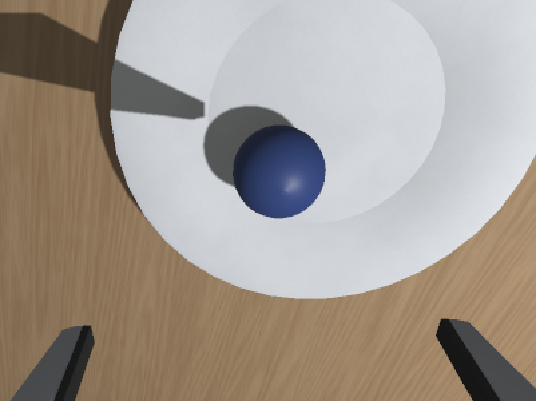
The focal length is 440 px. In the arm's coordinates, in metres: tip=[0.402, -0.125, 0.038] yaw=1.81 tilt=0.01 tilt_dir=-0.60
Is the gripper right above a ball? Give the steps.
Ball: pixel (278, 171)
Going straight down, the gripper lands at: (250, 179)
Error right in the image ≈ 0.011 m
Error up in the image ≈ 0.004 m
Image right, in the arm's axes = (cos(yaw), sin(yaw)) = (cos(1.81), sin(1.81)) = (-0.237, 0.972)
Image up, in the arm's axes = (-sin(yaw), cos(yaw)) = (-0.972, -0.237)
Move = error right × image right + error up × image up = 0.011 × (-0.237, 0.972) + 0.004 × (-0.972, -0.237) = (-0.006, 0.010) m
Goal = tip + move = (0.402, -0.125) + (-0.006, 0.010) = (0.396, -0.115) m
Length of the move = √((-0.006)² + 0.010²) = 0.012 m
Lined up (within 0.02 m)? 0.012 < 0.02, so yes
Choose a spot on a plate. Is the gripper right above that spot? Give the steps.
Plate: pixel (344, 62)
Going straight down, the gripper lands at: (250, 179)
Error right in the image ≈ 0.043 m
Error up in the image ≈ 0.040 m
Image right, in the arm's axes = (cos(yaw), sin(yaw)) = (cos(1.81), sin(1.81)) = (-0.237, 0.972)
Image up, in the arm's axes = (-sin(yaw), cos(yaw)) = (-0.972, -0.237)
Move = error right × image right + error up × image up = 0.043 × (-0.237, 0.972) + 0.040 × (-0.972, -0.237) = (-0.049, 0.032) m
Goal = tip + move = (0.402, -0.125) + (-0.049, 0.032) = (0.353, -0.093) m
Length of the move = √((-0.049)² + 0.032²) = 0.059 m
Lined up (within 0.02 m)? 0.059 ≥ 0.02, so no
